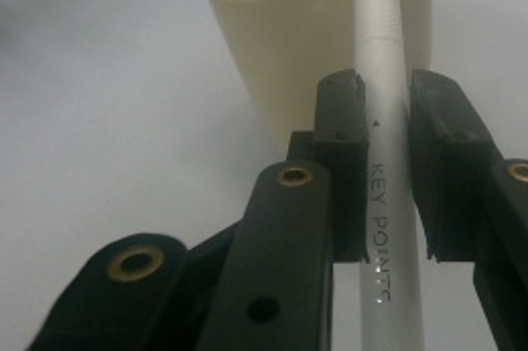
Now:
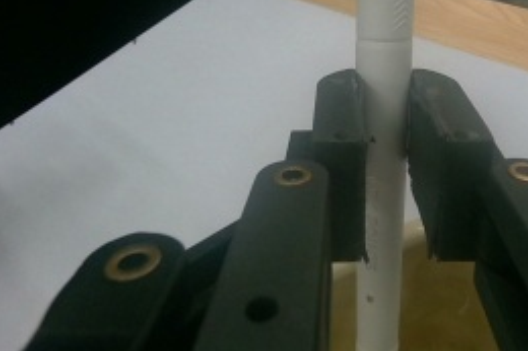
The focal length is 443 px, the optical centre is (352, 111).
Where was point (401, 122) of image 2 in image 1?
moved
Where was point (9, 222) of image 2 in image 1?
[8, 20]
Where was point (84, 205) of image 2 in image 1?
[74, 7]
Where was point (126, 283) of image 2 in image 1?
on the gripper
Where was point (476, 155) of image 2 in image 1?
on the gripper
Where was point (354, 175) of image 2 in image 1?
on the gripper
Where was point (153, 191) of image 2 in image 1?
out of view
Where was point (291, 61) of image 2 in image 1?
out of view
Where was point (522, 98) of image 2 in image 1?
out of view
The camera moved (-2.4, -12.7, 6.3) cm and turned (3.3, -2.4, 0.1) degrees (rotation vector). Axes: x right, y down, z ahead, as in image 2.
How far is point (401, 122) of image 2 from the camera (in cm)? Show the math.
In image 1: it moved, so can't triangulate
Estimated depth ≈ 10.2 cm
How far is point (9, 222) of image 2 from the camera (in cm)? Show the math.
In image 1: (8, 20)
Lens distortion: small
Corrected for the turn = (8, 20) rotated by (-3.3, 2.4, -0.1) degrees = (40, 49)
Disparity in y = 49 − 222 = -173 px
Pixels from centre = 49 − 111 = -62 px
Depth = (focal length × move down − pixels from centre × move ahead) ÷ disparity = (443 × (-12.7) − (-62) × 6.3) ÷ (-173) = (-5626.1 − (-390.6)) ÷ (-173) = -5235.5 ÷ (-173) = 30.3 cm
